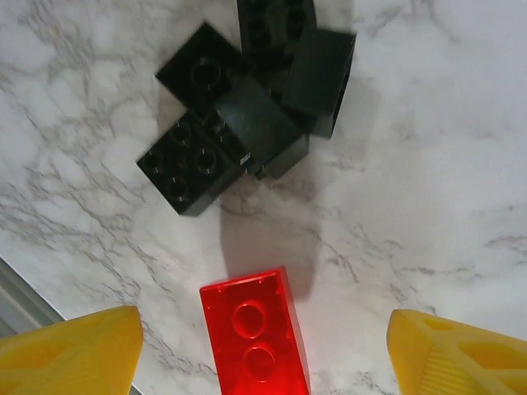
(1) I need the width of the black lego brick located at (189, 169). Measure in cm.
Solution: 3.4 cm
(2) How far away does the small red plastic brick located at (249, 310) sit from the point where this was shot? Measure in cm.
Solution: 12.0 cm
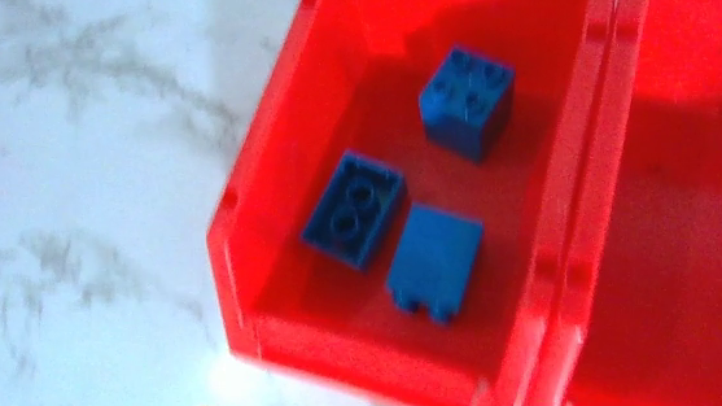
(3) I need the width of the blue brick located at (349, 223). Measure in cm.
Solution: 3.4 cm
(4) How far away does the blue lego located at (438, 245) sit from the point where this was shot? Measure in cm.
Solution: 21.2 cm
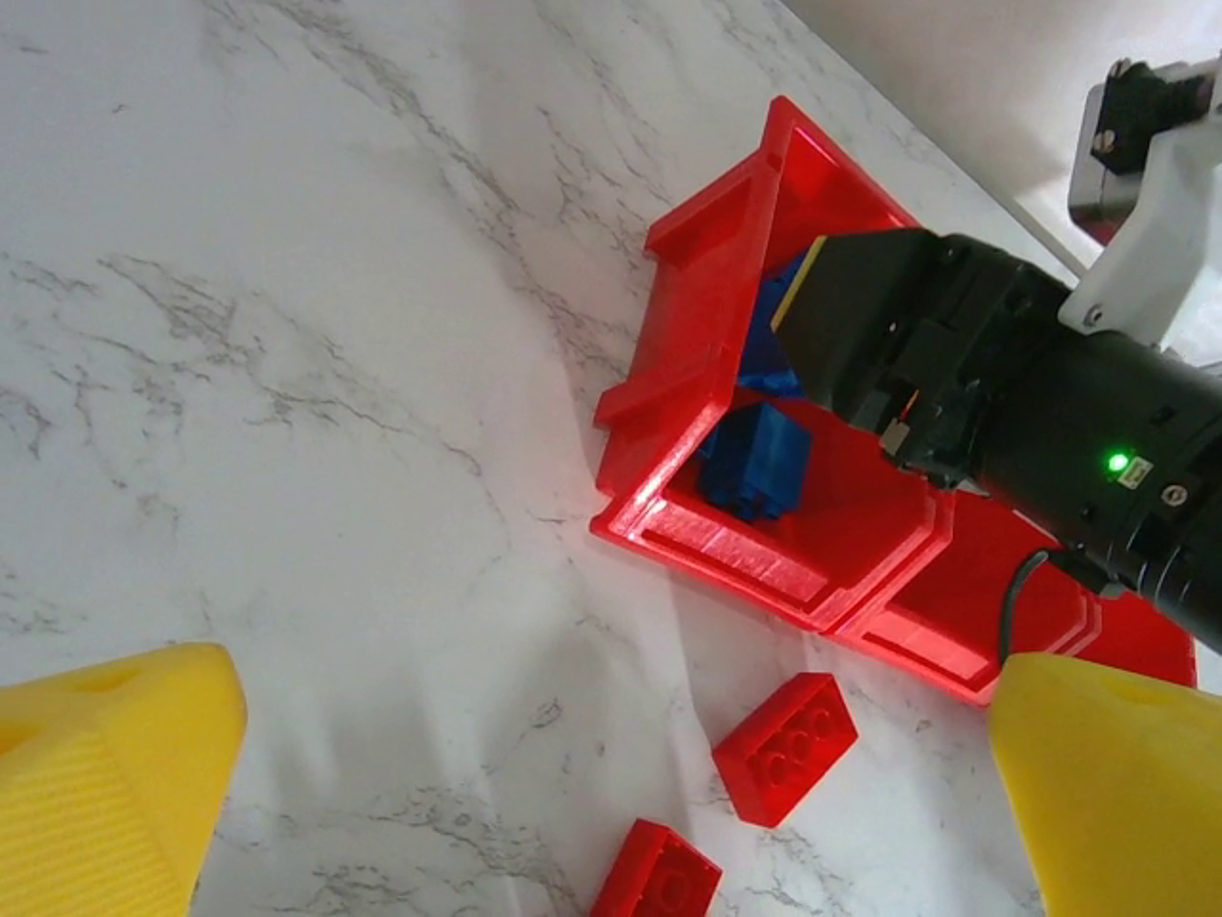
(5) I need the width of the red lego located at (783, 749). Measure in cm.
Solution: 3.7 cm
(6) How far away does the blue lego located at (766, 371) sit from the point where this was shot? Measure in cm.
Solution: 31.2 cm
